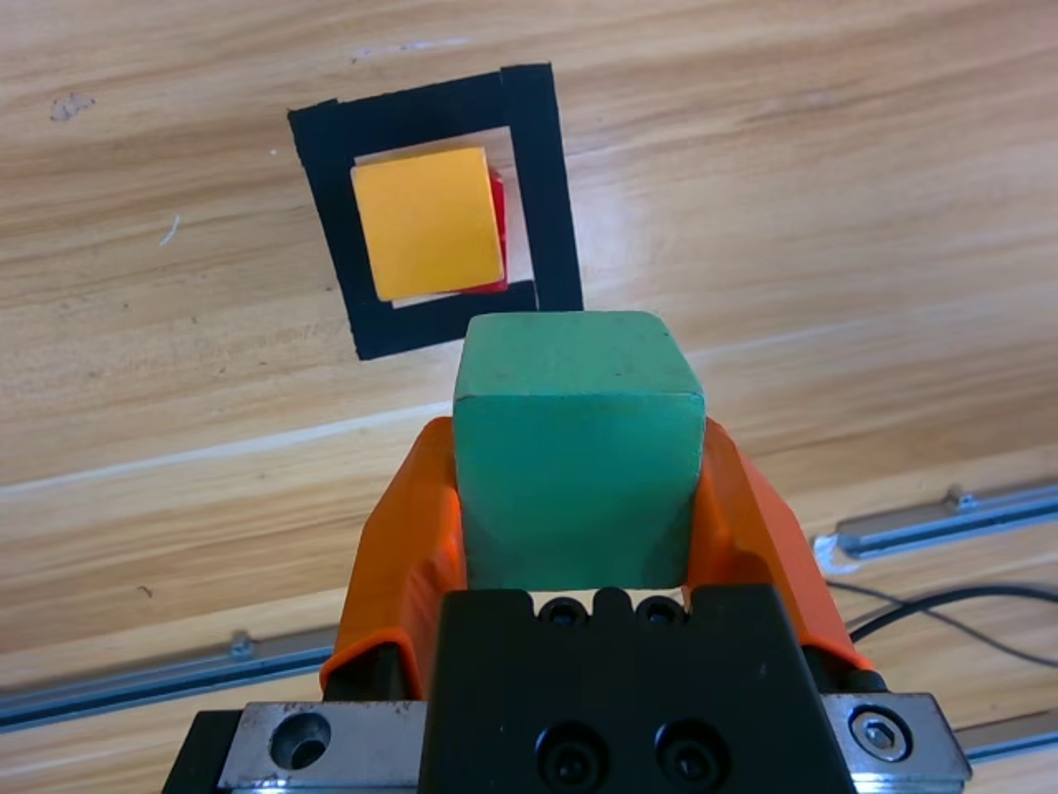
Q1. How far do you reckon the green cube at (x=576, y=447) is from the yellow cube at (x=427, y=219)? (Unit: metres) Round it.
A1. 0.11 m

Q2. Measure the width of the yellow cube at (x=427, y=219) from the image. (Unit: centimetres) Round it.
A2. 4 cm

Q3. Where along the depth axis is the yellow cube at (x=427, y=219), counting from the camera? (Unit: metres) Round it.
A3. 0.19 m

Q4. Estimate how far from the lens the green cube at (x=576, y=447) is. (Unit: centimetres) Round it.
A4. 11 cm

